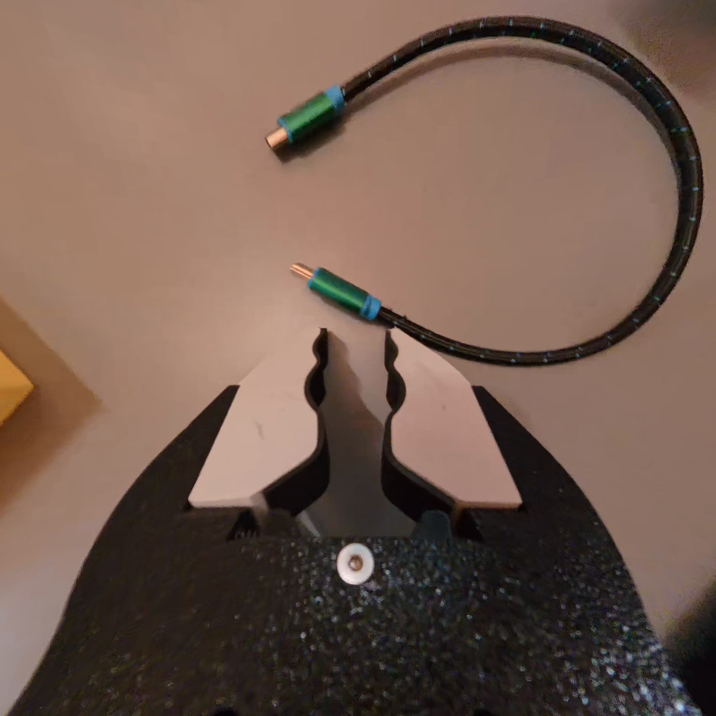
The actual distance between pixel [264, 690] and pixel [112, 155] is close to 9 inches.
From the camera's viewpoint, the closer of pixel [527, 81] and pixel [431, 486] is pixel [431, 486].
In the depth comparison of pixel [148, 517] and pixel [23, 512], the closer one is pixel [148, 517].
